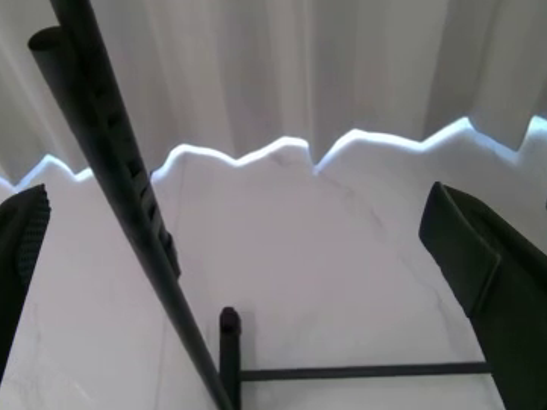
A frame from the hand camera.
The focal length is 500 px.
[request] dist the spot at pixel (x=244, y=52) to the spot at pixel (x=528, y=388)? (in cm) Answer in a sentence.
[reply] Between the spot at pixel (x=244, y=52) and the spot at pixel (x=528, y=388), the distance is 87.9 cm.
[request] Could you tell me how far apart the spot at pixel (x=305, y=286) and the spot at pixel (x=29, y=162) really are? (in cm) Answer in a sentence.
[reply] The 3D distance between the spot at pixel (x=305, y=286) and the spot at pixel (x=29, y=162) comes to 72.4 cm.
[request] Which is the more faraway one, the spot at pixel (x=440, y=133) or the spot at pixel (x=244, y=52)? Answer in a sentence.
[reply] When the spot at pixel (x=440, y=133) and the spot at pixel (x=244, y=52) are compared by camera distance, the farther is the spot at pixel (x=440, y=133).
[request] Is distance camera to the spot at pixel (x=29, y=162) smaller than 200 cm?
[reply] Yes
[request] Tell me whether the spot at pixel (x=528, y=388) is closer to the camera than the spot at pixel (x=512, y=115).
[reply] Yes
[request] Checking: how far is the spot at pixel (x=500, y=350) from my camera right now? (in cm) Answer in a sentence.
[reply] Judging by eye, the spot at pixel (x=500, y=350) is 17.9 cm from the camera.
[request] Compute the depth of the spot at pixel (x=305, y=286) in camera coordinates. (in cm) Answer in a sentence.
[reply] From the viewpoint of this photo, the spot at pixel (x=305, y=286) is 96.9 cm away.
